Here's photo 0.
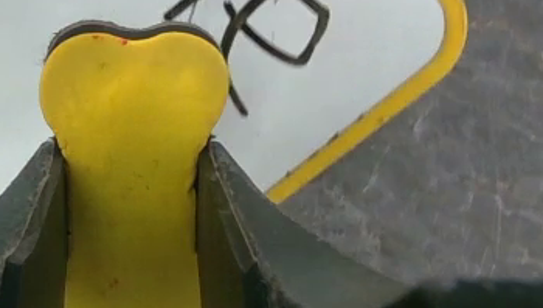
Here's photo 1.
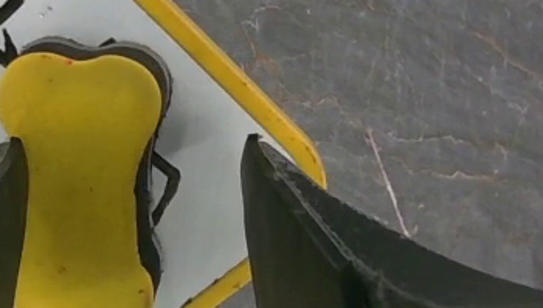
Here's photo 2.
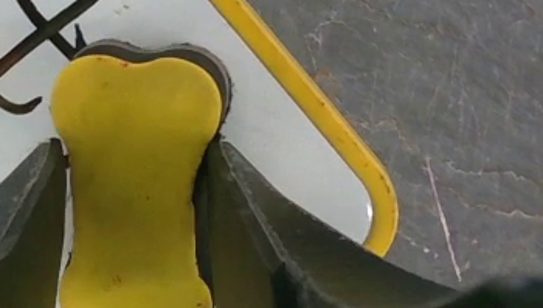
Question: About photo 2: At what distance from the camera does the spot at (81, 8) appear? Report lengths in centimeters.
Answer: The depth is 14.8 centimeters.

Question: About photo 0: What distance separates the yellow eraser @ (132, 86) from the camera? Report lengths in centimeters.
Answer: Approximately 12.4 centimeters.

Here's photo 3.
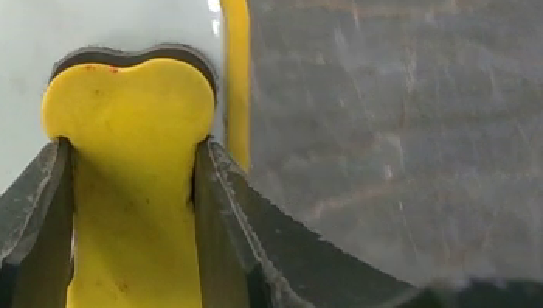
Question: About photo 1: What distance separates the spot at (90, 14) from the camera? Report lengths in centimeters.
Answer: 15.1 centimeters, roughly.

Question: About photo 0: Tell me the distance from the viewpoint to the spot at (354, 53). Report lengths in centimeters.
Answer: Looks like 20.0 centimeters.

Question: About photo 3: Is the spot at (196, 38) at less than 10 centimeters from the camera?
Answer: no

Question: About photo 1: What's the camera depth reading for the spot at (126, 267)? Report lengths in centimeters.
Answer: Roughly 15.8 centimeters from the viewpoint.

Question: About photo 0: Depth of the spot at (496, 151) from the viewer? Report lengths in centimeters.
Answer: Around 38.6 centimeters.

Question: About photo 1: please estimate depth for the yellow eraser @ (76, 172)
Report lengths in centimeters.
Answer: It's 14.6 centimeters away.

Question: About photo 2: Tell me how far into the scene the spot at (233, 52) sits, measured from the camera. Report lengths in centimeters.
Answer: 15.2 centimeters, roughly.

